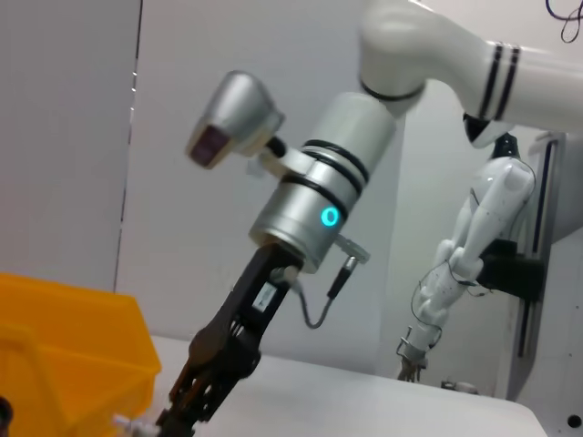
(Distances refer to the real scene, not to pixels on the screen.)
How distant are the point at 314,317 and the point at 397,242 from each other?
5.446 feet

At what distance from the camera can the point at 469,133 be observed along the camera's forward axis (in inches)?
77.93

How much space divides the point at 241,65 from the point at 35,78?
0.968ft

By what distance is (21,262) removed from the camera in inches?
32.84

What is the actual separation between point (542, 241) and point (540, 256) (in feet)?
0.16

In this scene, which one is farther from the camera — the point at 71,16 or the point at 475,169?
the point at 475,169

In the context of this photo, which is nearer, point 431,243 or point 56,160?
point 56,160

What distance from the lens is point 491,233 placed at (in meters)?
1.77

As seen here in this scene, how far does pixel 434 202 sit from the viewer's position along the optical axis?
2365 mm

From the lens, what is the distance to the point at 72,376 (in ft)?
1.71

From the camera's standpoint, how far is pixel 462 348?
2.42 metres

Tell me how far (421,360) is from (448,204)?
28.61 inches

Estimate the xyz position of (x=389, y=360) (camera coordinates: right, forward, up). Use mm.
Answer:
(457, 2456, -614)

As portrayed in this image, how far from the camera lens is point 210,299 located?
2.687ft

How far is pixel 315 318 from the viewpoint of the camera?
2.607 ft

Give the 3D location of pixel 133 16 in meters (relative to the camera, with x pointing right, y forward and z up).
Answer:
(-0.217, 0.799, 0.292)

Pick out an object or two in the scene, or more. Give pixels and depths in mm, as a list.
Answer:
- yellow bin [64, 346]: 528 mm

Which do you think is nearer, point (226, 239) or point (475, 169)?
point (226, 239)
